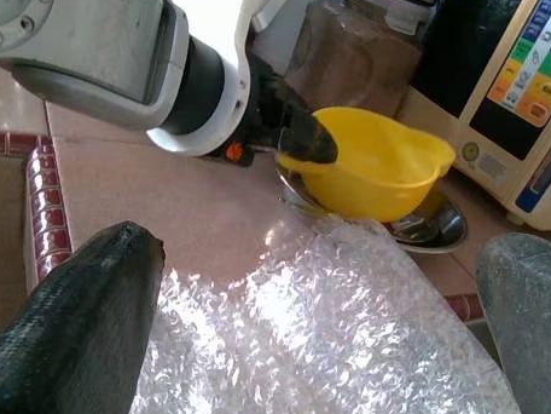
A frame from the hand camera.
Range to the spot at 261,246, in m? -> Looks like 0.323 m.
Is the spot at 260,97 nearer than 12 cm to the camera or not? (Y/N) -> N
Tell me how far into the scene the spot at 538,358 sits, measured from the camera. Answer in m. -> Depth: 0.074 m.
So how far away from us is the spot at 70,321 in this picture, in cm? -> The spot at 70,321 sits about 6.5 cm away.
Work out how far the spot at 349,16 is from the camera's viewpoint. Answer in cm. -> I'd say 50.7 cm.
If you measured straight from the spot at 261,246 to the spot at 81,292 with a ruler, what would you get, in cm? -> They're about 25.4 cm apart.
